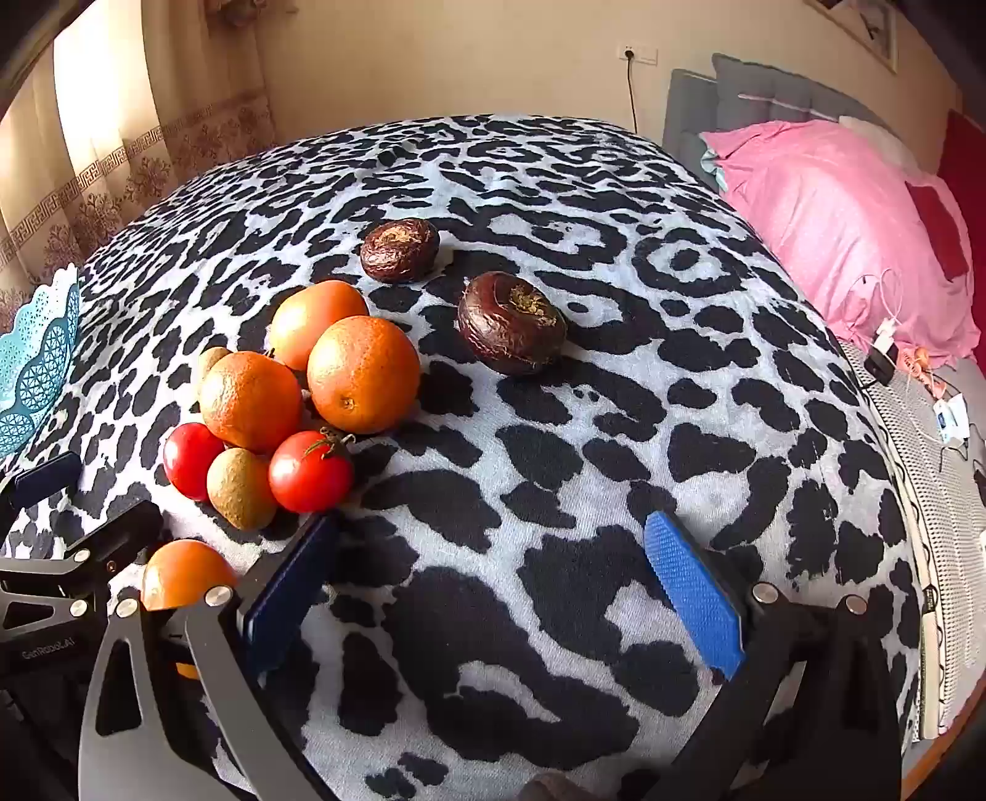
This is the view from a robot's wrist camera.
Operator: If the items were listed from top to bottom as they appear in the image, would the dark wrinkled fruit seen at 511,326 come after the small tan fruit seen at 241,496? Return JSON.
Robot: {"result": "no"}
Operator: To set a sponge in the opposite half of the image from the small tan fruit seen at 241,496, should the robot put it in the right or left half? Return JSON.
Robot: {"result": "right"}
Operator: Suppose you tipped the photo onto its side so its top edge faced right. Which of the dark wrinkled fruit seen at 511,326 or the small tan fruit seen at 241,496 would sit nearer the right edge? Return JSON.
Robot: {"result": "the dark wrinkled fruit"}
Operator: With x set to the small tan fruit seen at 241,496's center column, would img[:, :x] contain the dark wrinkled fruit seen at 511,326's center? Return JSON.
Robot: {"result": "no"}
